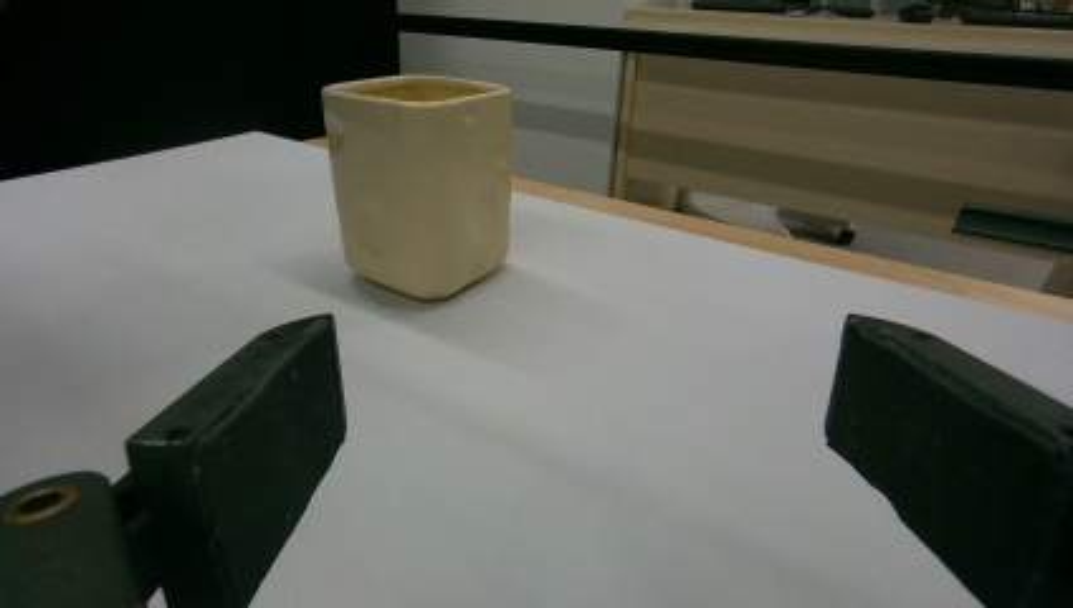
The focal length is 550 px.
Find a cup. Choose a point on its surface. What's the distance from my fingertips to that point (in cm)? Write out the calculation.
Where the fingertips would meet: pixel (578, 335), depth ≈ 11.2 cm
Cup: pixel (421, 183), depth ≈ 27.2 cm
Forward = object depth − fingertip depth = 27.2 − 11.2 = 16.0 cm
Right of the fingertips ≈ -6.5 cm
Down from the fingertips ≈ -6.6 cm
Distance = √(forward² + right² + down²) = √(16.0² + (-6.5)² + (-6.6)²) = 18.5 cm
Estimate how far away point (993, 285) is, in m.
0.40
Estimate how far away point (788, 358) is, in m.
0.28
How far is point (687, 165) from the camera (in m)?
1.46
